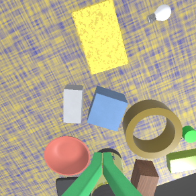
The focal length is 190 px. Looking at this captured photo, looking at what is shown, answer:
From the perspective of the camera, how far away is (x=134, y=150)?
1.144ft

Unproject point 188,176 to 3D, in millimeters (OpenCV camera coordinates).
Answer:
(628, 539, 1281)

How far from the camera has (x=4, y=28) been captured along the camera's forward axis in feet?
1.106

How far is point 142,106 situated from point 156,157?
101 millimetres

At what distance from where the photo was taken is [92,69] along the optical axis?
0.316 m

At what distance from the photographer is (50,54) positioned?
34.9 cm

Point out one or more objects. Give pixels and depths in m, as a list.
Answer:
- bowl (67,156): 0.404 m
- block (73,103): 0.336 m
- sponge (100,36): 0.302 m
- cube (107,109): 0.319 m
- bulb (160,13): 0.309 m

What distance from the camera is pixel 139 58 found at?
0.349 meters

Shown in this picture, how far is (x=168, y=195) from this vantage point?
1.329 m

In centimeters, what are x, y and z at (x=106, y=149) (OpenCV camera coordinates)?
(1.8, 10.8, 39.8)

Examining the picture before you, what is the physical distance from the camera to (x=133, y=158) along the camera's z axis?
1.342 feet

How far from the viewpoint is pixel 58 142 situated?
0.391 meters
